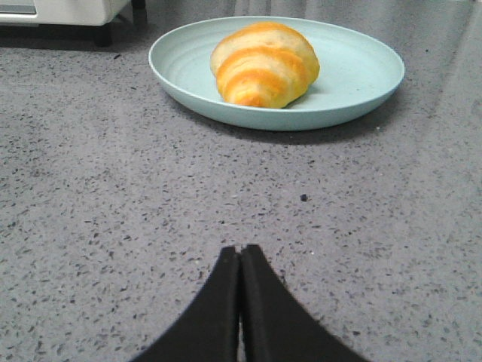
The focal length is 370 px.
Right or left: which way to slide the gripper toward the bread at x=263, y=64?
Right.

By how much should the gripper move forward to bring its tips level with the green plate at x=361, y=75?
Approx. 238 mm.

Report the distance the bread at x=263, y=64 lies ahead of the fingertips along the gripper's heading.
Approx. 167 mm.

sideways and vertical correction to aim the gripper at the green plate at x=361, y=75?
107 mm right, 37 mm up.

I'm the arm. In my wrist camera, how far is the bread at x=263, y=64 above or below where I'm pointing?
51 mm up.

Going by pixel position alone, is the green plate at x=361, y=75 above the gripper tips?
Yes.

